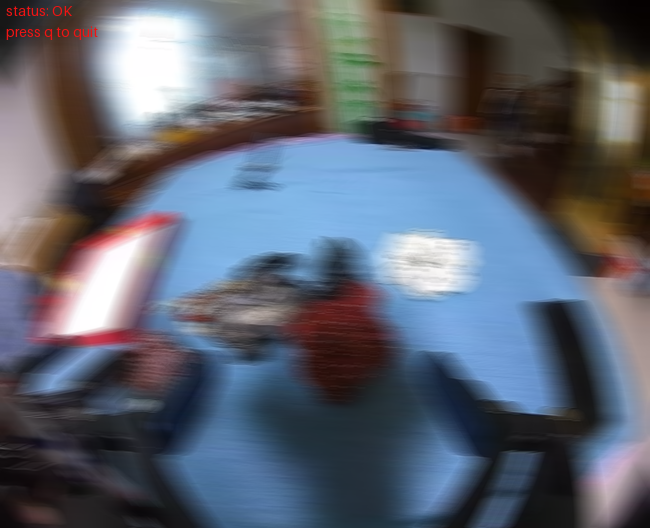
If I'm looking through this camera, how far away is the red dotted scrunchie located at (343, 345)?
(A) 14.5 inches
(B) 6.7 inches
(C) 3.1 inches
(B) 6.7 inches

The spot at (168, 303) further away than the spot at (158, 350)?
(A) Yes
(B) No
(A) Yes

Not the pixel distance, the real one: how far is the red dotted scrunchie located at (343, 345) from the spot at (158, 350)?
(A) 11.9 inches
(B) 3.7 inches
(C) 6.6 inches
(C) 6.6 inches

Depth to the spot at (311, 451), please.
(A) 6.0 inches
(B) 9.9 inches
(A) 6.0 inches

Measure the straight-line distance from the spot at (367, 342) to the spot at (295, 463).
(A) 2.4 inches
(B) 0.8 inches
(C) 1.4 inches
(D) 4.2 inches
(D) 4.2 inches

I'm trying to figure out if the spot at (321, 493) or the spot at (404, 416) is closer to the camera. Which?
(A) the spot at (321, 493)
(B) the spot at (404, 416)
(A) the spot at (321, 493)

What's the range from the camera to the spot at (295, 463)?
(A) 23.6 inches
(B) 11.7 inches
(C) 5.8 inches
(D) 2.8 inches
(C) 5.8 inches

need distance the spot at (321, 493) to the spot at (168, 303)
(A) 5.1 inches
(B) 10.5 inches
(B) 10.5 inches

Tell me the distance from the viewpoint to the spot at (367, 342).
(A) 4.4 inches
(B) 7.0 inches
(B) 7.0 inches

